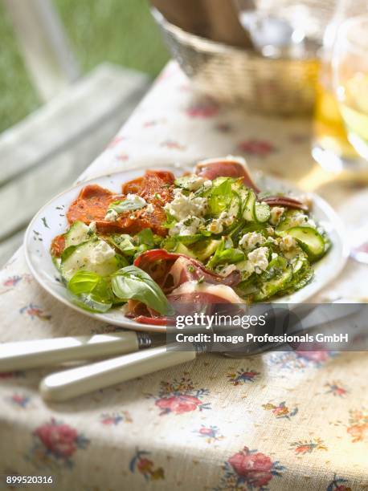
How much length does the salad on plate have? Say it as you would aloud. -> twenty-two centimetres
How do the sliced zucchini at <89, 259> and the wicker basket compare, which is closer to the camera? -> the sliced zucchini
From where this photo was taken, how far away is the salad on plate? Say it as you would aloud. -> eighty-five centimetres
